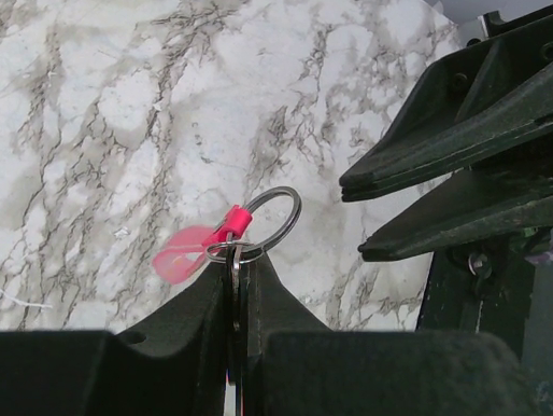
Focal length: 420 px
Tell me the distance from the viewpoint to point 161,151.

approximately 36.3 centimetres

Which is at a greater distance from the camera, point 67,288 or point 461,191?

point 67,288

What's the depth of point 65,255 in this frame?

approximately 30.5 centimetres

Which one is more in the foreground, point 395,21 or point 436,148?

point 436,148

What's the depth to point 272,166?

approximately 40.2 centimetres

